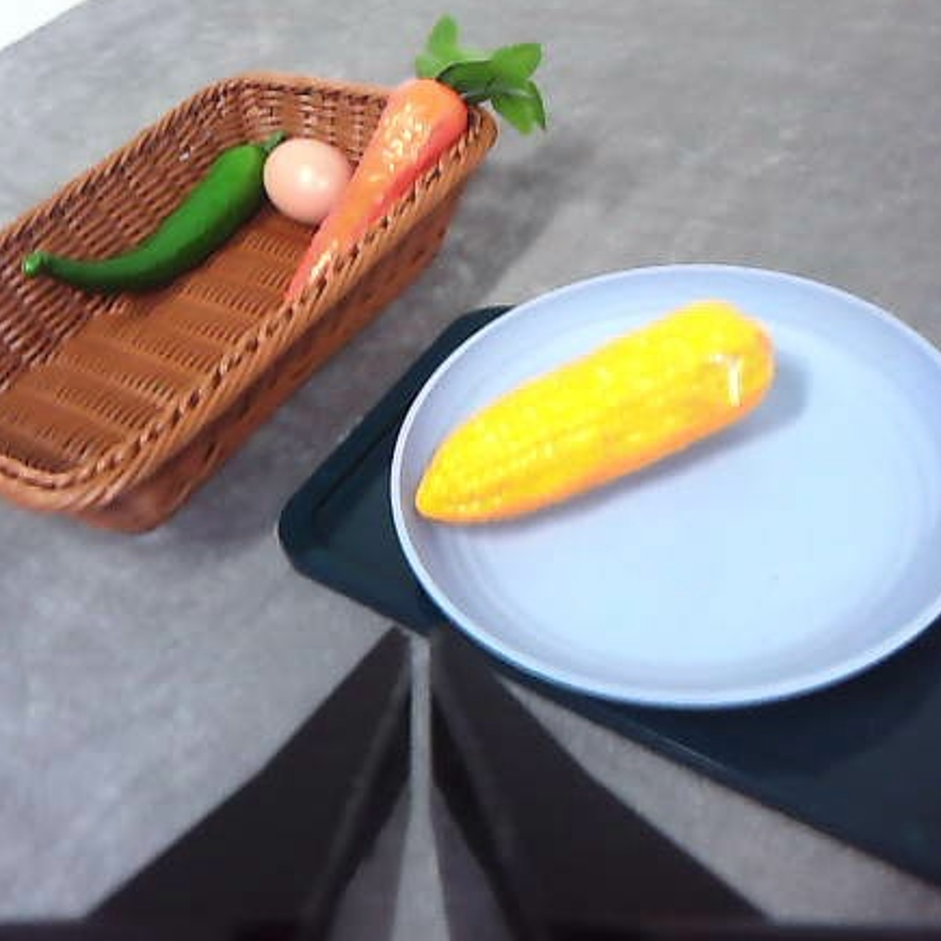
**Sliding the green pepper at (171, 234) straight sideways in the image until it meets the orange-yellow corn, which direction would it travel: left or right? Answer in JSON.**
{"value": "right"}

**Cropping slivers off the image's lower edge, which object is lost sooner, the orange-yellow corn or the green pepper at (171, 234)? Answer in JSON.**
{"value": "the orange-yellow corn"}

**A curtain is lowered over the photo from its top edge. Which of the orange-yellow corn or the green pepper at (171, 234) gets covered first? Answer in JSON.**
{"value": "the green pepper"}

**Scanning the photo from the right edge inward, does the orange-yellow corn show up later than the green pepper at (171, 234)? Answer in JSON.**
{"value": "no"}

